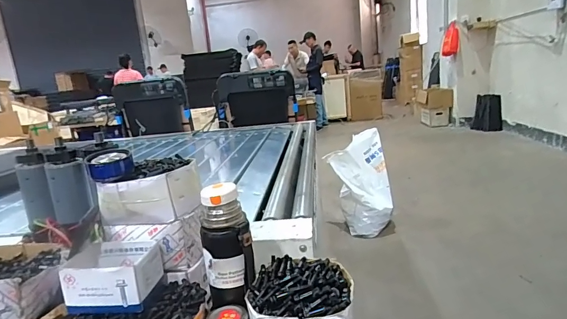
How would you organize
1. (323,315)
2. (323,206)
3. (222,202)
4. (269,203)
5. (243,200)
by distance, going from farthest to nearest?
(323,206) → (243,200) → (269,203) → (222,202) → (323,315)

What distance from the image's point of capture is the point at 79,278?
0.514 m

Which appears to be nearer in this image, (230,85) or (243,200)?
(243,200)

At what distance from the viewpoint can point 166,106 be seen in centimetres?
241.2

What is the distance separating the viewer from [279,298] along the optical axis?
0.514 meters

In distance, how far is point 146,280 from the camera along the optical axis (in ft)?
1.734

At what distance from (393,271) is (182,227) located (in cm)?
157.3

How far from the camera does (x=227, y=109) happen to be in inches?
95.44

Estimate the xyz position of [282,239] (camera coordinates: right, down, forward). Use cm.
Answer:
(-0.2, 16.2, 75.3)

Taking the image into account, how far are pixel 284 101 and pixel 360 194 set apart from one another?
0.745 meters

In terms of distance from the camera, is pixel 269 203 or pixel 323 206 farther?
pixel 323 206

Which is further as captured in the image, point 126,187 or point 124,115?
point 124,115

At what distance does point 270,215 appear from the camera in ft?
2.897

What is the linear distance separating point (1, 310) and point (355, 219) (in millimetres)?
2023

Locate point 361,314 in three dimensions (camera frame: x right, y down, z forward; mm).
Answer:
(324, 644, 1558)

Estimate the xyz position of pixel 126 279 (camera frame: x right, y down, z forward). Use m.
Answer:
(-0.215, 0.164, 0.508)

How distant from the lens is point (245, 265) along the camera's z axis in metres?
0.557

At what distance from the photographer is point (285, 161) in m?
1.433

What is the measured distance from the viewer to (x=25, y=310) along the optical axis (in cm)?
54.5

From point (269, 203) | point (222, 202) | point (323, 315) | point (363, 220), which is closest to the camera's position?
point (323, 315)

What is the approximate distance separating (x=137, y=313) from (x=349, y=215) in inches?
77.84

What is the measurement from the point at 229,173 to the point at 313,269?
2.742 ft

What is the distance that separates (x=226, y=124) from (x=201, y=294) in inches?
76.24
